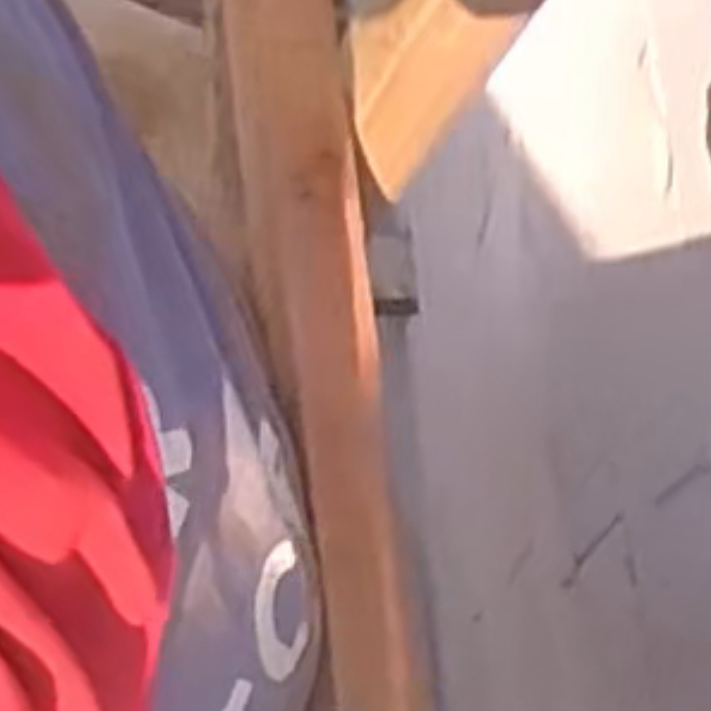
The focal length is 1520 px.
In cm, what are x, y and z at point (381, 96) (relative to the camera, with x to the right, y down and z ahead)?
(1.1, -11.1, 66.6)

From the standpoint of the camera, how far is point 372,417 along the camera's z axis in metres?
0.64

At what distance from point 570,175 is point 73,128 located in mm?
869

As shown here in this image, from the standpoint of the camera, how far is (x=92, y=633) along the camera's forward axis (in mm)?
343

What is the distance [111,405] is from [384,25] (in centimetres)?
34.9

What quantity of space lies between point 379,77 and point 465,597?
3.829ft

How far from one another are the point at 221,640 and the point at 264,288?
0.25 meters

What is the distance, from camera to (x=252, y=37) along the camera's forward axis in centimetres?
68.0

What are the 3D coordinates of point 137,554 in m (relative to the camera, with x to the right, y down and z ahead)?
(-0.050, 0.046, 0.350)

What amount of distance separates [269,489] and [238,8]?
301mm

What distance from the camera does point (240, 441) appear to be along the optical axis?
0.44 meters

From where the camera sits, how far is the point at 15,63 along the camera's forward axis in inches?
12.48

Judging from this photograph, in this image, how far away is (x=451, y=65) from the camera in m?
0.62

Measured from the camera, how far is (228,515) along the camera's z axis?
446 millimetres

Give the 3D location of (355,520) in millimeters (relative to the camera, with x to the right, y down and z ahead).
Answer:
(0, 69, 631)

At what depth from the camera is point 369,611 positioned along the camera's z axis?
0.62 metres

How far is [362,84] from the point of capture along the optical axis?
669 mm
